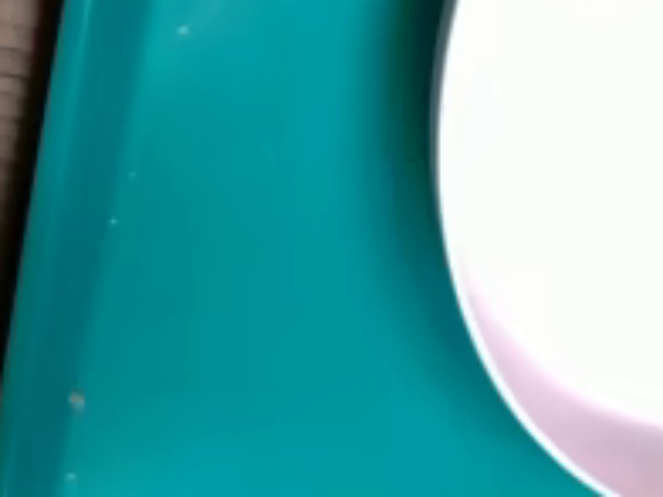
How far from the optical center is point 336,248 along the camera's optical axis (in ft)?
0.715

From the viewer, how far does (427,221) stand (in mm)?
223

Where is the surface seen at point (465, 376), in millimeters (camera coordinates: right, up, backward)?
(26, -27, -236)

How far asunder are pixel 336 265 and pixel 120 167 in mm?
47

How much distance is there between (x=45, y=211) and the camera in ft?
0.615

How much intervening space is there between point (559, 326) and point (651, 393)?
29 millimetres

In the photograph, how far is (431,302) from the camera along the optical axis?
0.749ft

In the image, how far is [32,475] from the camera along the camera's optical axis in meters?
0.205

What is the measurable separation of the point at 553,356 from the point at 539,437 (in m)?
0.019

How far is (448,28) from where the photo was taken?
0.208m

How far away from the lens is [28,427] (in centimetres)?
20.1

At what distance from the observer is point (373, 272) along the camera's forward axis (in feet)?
0.729

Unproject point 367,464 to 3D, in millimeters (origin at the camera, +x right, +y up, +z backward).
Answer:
(7, -45, -233)

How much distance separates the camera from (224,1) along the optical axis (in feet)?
0.649

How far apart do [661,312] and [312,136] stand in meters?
0.084

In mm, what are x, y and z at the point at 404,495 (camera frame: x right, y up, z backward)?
(15, -52, -239)

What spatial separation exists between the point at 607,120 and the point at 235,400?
0.087 metres
